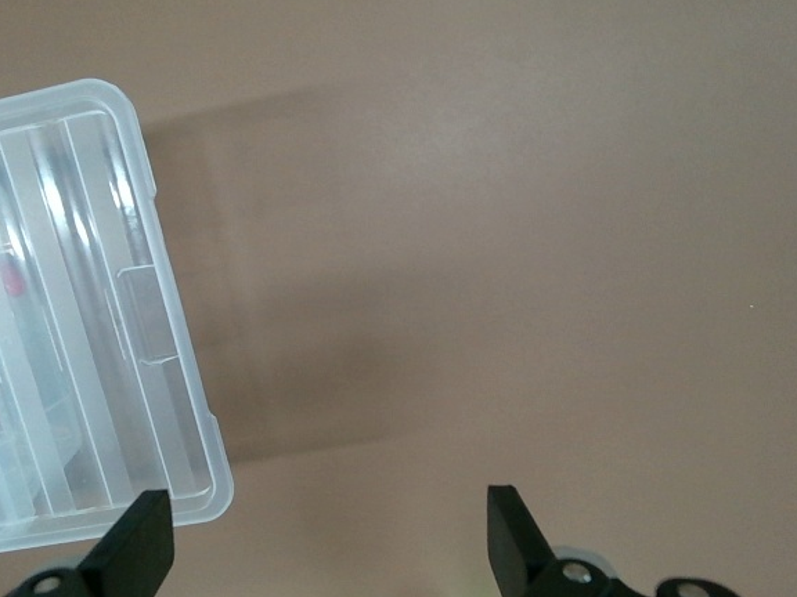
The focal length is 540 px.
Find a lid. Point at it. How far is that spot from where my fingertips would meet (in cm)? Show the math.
Where the fingertips would meet: at (330, 496), depth ≈ 16.4 cm
Lid: at (74, 326), depth ≈ 54.8 cm
Forward = object depth − fingertip depth = 54.8 − 16.4 = 38.4 cm
Right of the fingertips ≈ -29.0 cm
Down from the fingertips ≈ -3.4 cm
Straight-line distance = √(forward² + right² + down²) = √(38.4² + (-29.0)² + (-3.4)²) = 48.2 cm
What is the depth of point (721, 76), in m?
0.556
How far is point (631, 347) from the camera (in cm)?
61.7
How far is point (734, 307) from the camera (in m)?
0.601
